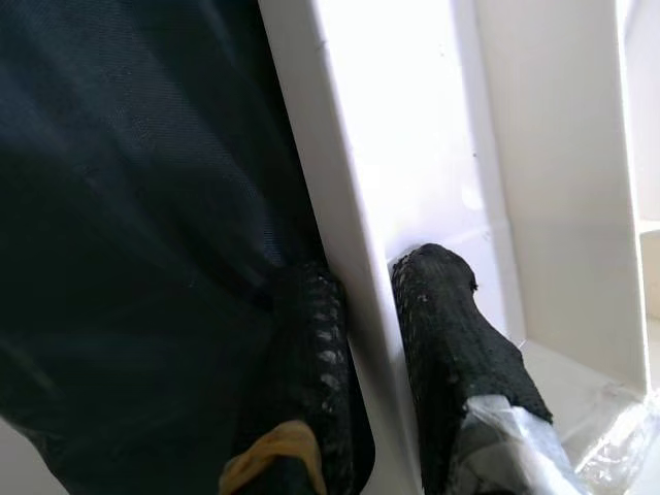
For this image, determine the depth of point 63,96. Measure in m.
0.083

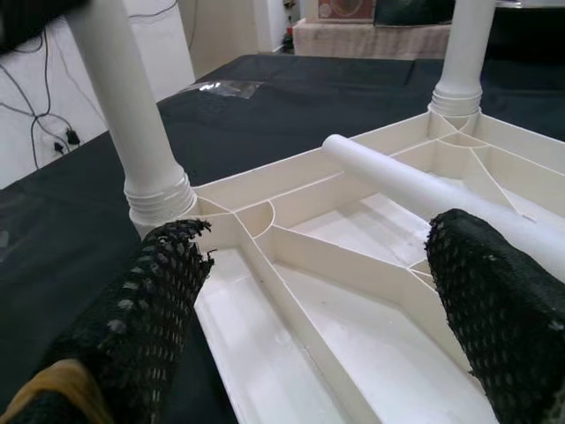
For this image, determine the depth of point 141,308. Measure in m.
0.066

